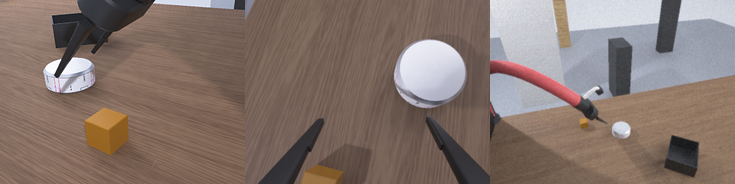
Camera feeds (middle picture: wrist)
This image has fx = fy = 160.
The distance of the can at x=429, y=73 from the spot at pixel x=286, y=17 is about 23.6 cm.
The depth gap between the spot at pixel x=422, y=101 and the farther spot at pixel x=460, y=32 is 5.3 cm.
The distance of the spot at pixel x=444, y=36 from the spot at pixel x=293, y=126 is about 25.1 cm.
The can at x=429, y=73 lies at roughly 18.3 cm from the camera.
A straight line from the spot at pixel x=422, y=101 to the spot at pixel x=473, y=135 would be 8.7 cm long.
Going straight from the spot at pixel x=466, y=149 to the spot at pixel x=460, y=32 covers 16.7 cm.
